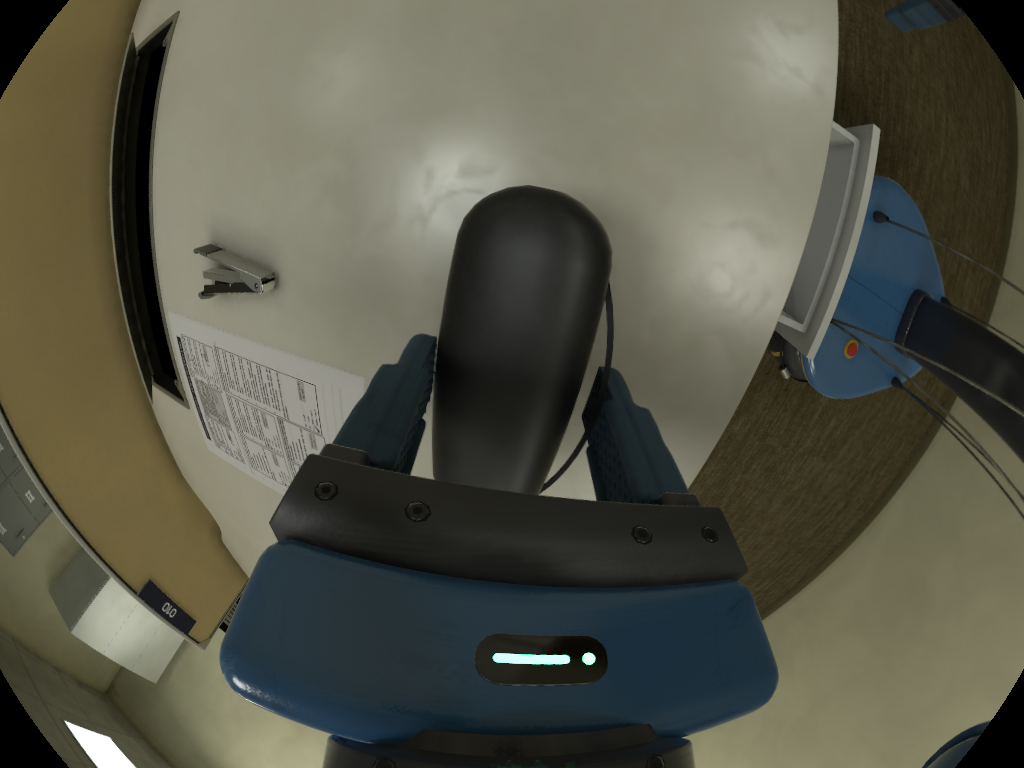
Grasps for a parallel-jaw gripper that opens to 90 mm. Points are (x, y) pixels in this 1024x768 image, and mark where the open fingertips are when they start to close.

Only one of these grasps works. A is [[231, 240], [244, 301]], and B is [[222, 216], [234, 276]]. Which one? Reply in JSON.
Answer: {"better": "A", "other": "finger_hits_object"}

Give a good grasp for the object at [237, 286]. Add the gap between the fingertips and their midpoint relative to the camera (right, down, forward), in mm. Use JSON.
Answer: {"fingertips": [[236, 304], [238, 244]], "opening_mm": 53, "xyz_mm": [-221, -87, 214]}

